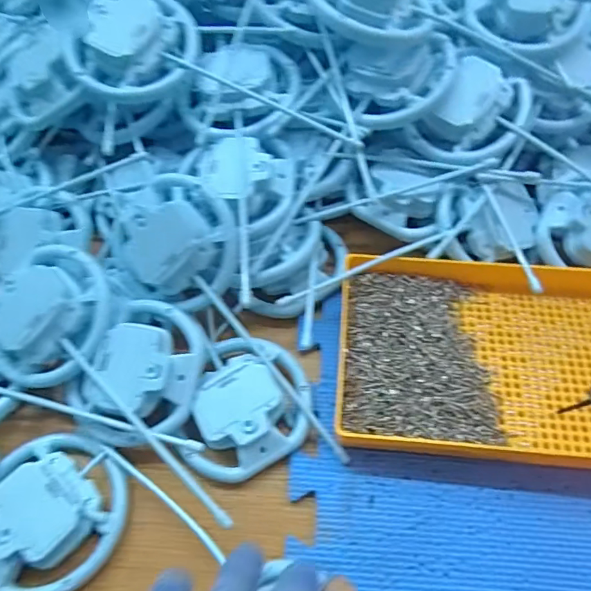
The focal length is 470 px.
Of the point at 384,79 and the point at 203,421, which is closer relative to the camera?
the point at 203,421

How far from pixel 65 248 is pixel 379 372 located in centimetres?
25.3

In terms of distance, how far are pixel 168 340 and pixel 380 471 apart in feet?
0.582

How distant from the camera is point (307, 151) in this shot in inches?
16.30

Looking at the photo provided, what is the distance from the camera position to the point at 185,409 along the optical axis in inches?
13.11

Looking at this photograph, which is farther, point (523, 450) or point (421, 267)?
point (421, 267)

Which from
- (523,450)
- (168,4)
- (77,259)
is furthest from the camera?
(168,4)

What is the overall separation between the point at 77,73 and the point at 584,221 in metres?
0.425

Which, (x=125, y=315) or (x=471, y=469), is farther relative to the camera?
(x=125, y=315)

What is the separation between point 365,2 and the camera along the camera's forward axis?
0.363m

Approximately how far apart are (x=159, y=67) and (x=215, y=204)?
129 millimetres

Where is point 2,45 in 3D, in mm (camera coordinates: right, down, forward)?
(-283, -242, 459)

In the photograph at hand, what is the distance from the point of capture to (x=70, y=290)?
13.52 inches

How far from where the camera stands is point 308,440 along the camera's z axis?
34.6 centimetres

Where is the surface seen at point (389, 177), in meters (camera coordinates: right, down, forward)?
(0.081, -0.102, 0.408)

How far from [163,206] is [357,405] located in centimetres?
20.0

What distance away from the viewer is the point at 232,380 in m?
0.343

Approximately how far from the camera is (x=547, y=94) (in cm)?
40.8

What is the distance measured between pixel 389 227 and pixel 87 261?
244 mm

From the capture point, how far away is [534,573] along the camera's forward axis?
29.9 centimetres

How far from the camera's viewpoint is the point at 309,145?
416mm

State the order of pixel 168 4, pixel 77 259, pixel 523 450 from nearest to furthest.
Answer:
1. pixel 523 450
2. pixel 77 259
3. pixel 168 4

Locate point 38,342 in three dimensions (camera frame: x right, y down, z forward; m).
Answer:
(-0.182, 0.034, 0.337)
